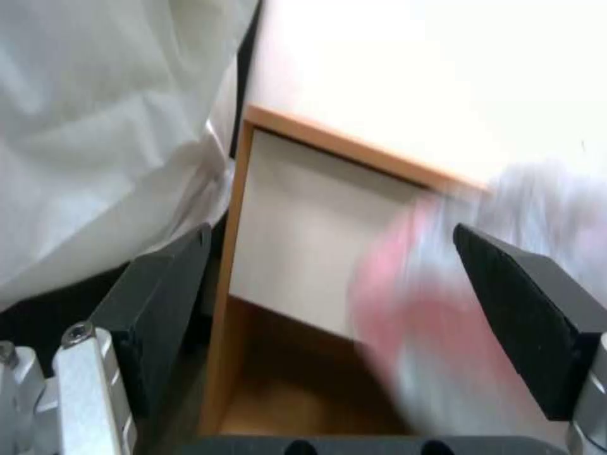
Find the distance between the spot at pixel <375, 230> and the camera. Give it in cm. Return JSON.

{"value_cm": 34.2}

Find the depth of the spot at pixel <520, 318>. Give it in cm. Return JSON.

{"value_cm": 9.3}

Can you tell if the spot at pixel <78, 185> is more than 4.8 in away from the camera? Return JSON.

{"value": true}

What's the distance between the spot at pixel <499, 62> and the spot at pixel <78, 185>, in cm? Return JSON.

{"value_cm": 69.3}

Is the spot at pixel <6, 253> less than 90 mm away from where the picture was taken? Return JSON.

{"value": false}

